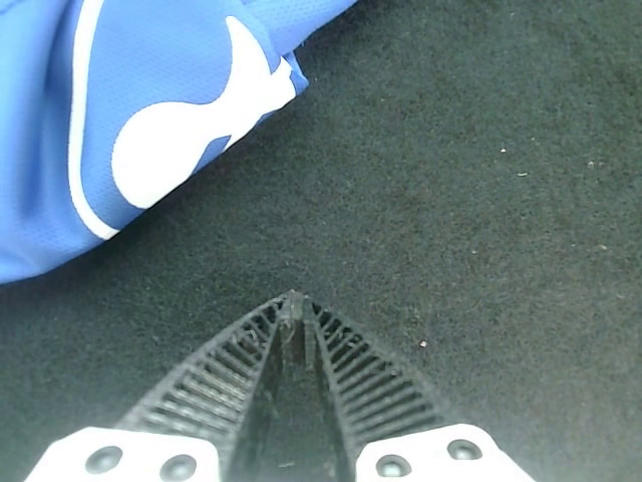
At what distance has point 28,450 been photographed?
0.167 meters

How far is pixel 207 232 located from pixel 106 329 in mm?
52

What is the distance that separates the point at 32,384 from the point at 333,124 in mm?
151

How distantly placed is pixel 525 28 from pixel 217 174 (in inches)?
5.18

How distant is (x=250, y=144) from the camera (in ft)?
0.587

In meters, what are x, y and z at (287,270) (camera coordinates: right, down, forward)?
(-0.018, 0.011, 0.171)

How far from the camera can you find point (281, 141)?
17.8cm

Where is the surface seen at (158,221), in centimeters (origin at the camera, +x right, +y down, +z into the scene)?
(-6.8, -0.8, 17.6)

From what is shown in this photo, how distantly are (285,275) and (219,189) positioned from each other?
0.141 feet

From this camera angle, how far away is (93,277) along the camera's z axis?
0.574ft

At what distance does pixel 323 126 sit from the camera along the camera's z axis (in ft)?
0.583

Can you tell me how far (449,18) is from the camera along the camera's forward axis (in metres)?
0.175

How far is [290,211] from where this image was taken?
174mm

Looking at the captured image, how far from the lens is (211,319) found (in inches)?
6.67

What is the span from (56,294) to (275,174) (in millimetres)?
96

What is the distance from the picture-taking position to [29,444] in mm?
167

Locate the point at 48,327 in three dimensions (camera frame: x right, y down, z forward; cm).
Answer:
(-10.9, 3.3, 17.3)

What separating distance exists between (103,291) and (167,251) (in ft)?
0.093
